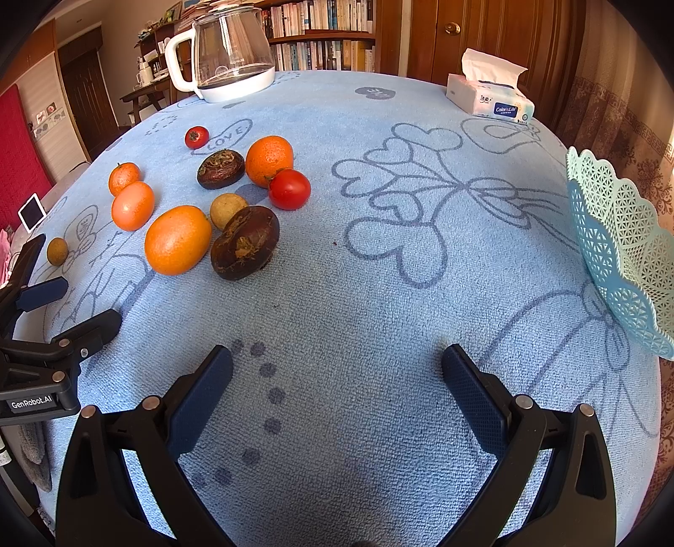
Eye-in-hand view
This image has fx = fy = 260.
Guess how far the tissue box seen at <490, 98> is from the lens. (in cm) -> 25.9
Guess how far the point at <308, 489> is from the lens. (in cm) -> 7.6
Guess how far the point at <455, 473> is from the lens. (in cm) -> 7.6
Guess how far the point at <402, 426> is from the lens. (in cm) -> 9.2
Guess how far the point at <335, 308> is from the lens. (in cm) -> 12.5
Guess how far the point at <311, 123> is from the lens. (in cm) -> 24.9
